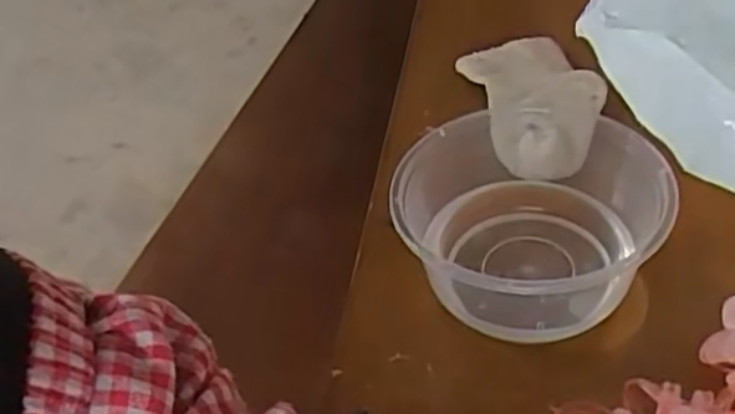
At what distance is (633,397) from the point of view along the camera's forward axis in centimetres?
31.4

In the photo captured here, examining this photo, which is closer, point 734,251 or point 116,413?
point 116,413

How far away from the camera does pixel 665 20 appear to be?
28.1cm

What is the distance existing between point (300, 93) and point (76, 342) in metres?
0.684

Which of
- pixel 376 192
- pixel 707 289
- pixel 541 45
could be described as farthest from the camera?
pixel 541 45

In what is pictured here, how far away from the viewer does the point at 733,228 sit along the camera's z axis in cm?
37.2

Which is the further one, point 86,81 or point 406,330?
point 86,81

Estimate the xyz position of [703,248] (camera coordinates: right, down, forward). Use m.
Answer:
(0.158, 0.019, 0.373)

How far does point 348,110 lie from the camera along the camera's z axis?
862mm

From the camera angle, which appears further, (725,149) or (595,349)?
(725,149)

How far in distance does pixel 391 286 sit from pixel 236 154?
53.9cm

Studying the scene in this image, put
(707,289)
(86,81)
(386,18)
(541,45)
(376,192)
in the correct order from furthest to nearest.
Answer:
(86,81) → (386,18) → (541,45) → (376,192) → (707,289)

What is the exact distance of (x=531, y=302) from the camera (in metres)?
0.351

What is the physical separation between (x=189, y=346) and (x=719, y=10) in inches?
8.99

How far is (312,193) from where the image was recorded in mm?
798

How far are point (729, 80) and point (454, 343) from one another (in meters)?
0.157

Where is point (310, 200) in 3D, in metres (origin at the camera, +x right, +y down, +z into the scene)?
(-0.056, -0.006, 0.796)

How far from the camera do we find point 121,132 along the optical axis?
1.618 m

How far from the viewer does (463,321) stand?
36.0cm

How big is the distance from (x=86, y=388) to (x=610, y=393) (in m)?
0.205

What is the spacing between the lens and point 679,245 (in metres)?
0.371

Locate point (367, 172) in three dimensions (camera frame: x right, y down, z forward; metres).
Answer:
(0.000, -0.033, 0.770)

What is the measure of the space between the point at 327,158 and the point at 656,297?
1.624 feet
